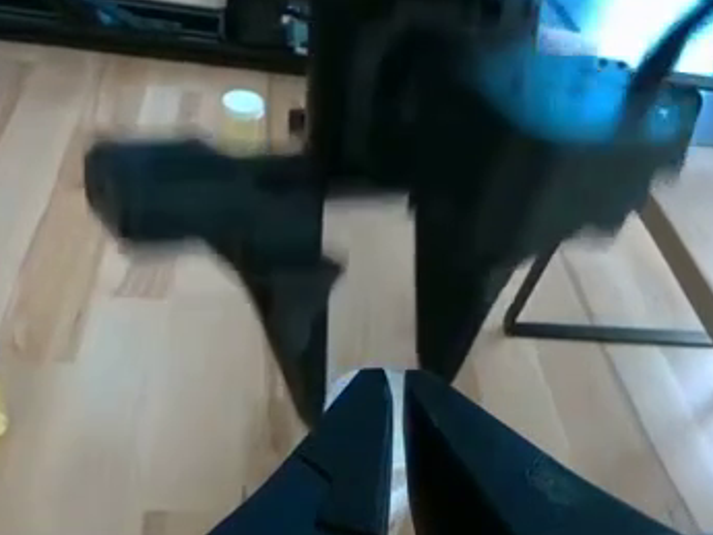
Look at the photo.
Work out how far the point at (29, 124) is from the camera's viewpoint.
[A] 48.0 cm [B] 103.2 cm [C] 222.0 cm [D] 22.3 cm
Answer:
A
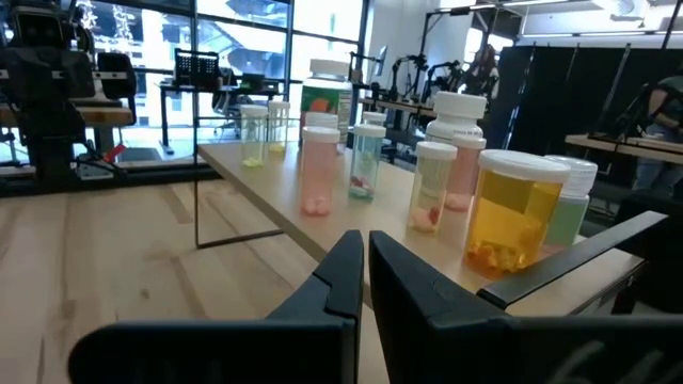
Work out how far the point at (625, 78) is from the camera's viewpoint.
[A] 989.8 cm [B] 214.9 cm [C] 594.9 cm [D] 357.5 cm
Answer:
D
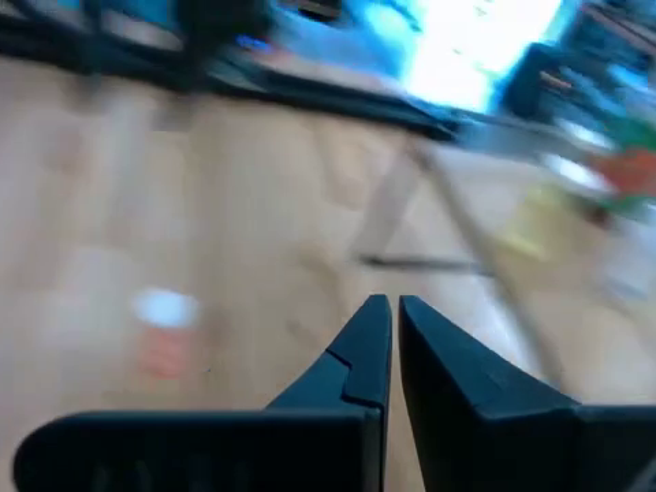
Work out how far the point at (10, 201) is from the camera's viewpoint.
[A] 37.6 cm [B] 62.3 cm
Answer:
A
